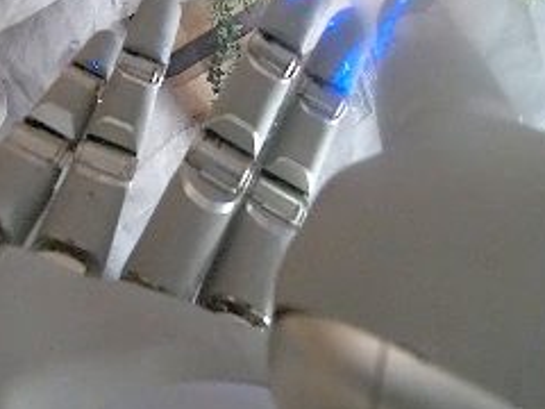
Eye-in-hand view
Question: How far is it from the point at (57, 23) over to the point at (64, 44) (millimeters)?
Answer: about 26 mm

Question: I want to know how far the point at (521, 94) is from the point at (37, 21). Answer in millimeters.
Answer: about 749 mm

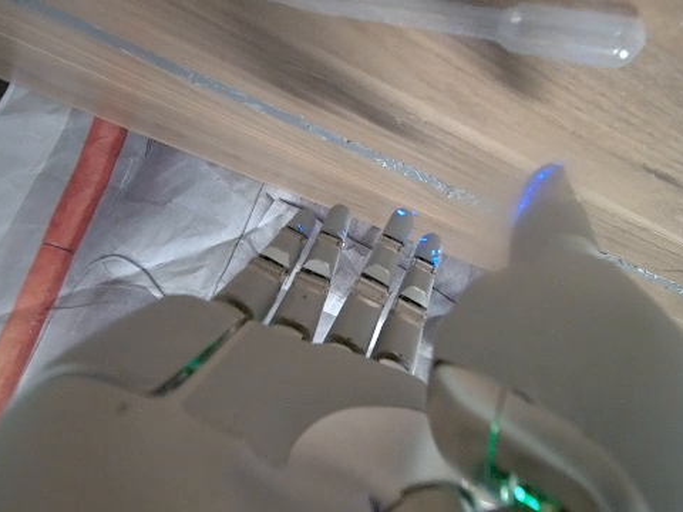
Question: How far is it from the pipette at (473, 22) over to the point at (171, 289) (millimeters)?
Answer: about 475 mm

Question: I want to know how far the point at (319, 101) is from the point at (40, 310). Answer in millimeters.
Answer: about 476 mm

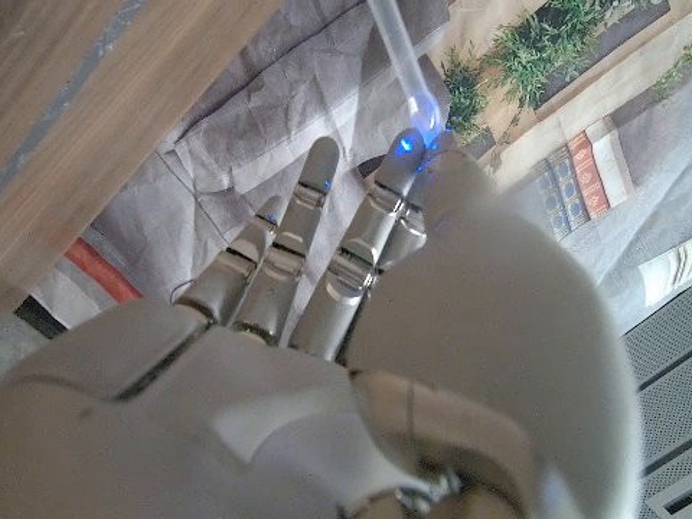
Question: How far is it from the point at (90, 127) over to the point at (116, 283) (millimeters)?
Answer: about 340 mm

Question: I want to know how far the point at (136, 74) is from the point at (182, 271). Answer in millimeters.
Answer: about 331 mm

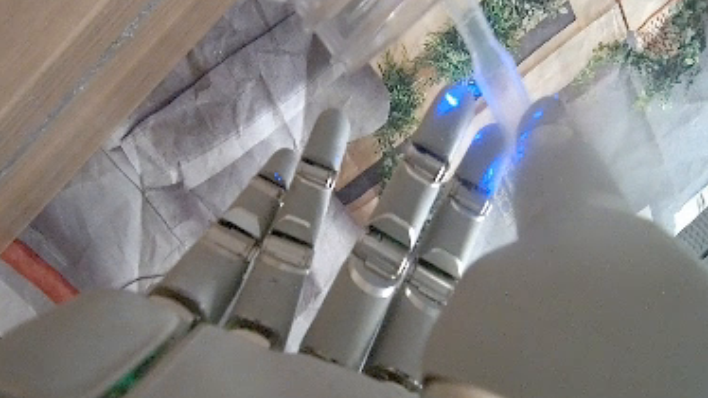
Question: How far is it from the point at (629, 179) over to the point at (434, 88) (millimeters)?
Answer: about 415 mm

Question: I want to know how far the point at (8, 182) is from the point at (368, 192). Answer in millimeters.
Answer: about 483 mm

